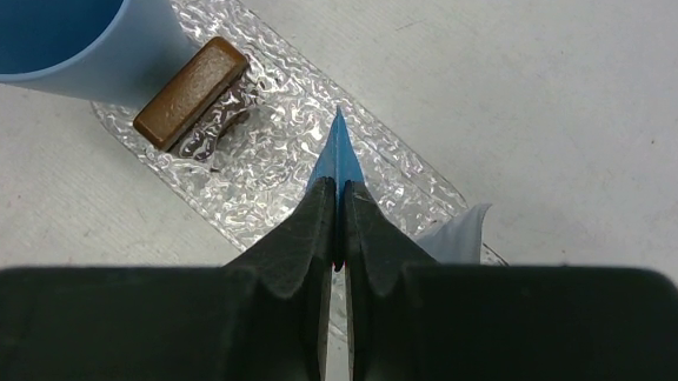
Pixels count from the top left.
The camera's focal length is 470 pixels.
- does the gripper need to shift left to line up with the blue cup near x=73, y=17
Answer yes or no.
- Yes.
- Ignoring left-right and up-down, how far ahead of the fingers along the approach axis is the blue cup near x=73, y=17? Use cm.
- Roughly 13.2 cm.
